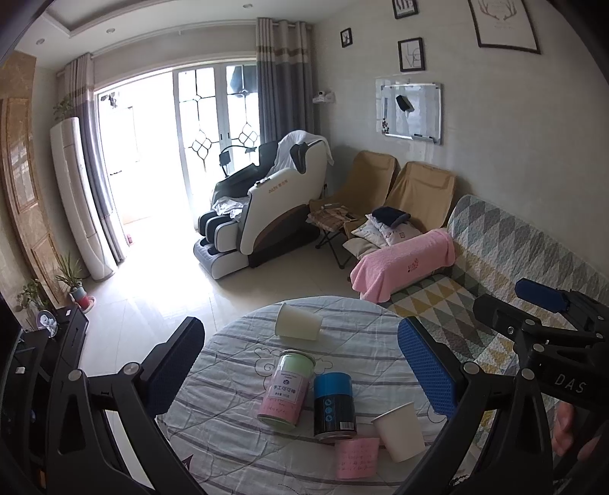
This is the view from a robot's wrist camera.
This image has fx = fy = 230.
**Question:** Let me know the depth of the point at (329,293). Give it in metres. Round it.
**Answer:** 1.7m

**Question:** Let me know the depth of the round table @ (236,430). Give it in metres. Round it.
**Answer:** 0.3m

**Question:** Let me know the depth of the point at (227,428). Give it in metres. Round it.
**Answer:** 0.3m

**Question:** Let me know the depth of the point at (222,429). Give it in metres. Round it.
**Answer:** 0.3m

